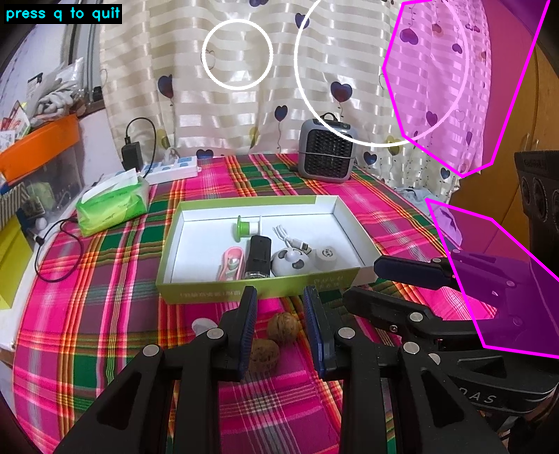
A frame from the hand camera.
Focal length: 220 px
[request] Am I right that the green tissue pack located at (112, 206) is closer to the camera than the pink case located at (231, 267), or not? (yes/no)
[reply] no
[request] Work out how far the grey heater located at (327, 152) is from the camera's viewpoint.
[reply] I'd say 40.1 centimetres.
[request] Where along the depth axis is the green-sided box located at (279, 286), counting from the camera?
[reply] The camera is 20.1 centimetres from the green-sided box located at (279, 286).
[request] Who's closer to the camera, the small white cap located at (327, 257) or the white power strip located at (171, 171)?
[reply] The small white cap is nearer.
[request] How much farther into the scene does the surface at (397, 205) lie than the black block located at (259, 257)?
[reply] About 17.0 centimetres further away.
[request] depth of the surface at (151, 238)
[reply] The depth is 26.6 centimetres.
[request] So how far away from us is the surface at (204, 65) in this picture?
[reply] Depth: 33.7 centimetres.
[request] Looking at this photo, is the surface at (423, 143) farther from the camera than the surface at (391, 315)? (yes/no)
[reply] yes
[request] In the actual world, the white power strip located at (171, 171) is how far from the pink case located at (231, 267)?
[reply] Approximately 30.4 centimetres.
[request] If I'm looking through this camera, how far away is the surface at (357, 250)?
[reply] The depth is 27.5 centimetres.
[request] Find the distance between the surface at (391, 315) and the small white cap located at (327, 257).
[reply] About 14.6 centimetres.
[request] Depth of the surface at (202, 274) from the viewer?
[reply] It's about 22.9 centimetres away.
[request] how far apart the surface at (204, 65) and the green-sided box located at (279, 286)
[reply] The distance is about 47.4 centimetres.
